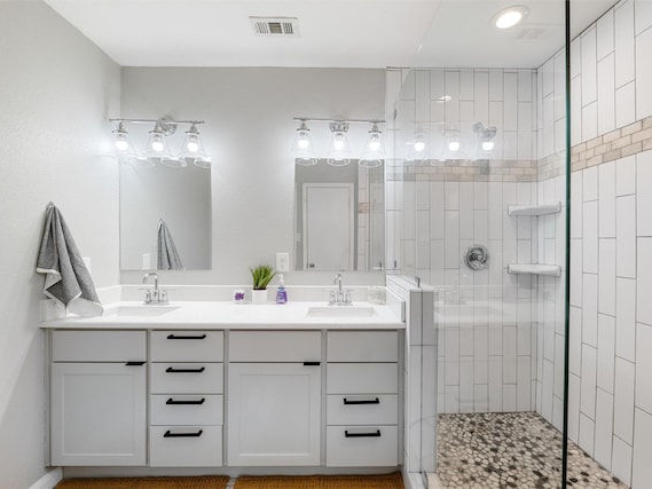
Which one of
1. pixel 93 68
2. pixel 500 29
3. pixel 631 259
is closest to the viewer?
pixel 500 29

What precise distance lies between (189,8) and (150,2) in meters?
0.17

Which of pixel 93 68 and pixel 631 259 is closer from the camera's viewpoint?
pixel 631 259

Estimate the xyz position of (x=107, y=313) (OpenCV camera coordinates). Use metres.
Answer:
(-1.22, 0.39, 2.19)

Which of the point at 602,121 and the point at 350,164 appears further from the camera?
the point at 350,164

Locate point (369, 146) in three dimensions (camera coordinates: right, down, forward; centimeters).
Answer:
(27, -61, 236)

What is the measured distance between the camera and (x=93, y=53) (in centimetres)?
220

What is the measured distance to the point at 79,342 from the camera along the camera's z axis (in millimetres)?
1862

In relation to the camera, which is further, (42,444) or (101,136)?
(101,136)

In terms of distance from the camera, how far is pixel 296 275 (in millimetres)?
2425

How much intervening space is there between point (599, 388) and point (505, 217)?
1110 millimetres

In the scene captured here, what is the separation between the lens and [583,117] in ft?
5.69

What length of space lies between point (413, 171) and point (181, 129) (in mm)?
1507

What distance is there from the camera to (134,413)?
1.85 m

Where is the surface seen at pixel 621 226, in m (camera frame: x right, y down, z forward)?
(1.25, -0.08, 1.57)

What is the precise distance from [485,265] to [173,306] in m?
1.83

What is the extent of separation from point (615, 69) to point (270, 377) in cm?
205

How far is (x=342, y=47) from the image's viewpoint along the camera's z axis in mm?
2154

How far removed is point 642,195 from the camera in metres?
1.48

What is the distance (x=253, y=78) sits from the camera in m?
2.41

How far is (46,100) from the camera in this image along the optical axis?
73.4 inches

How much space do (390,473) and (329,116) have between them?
2030mm

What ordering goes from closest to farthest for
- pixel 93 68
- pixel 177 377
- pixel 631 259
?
pixel 631 259 < pixel 177 377 < pixel 93 68
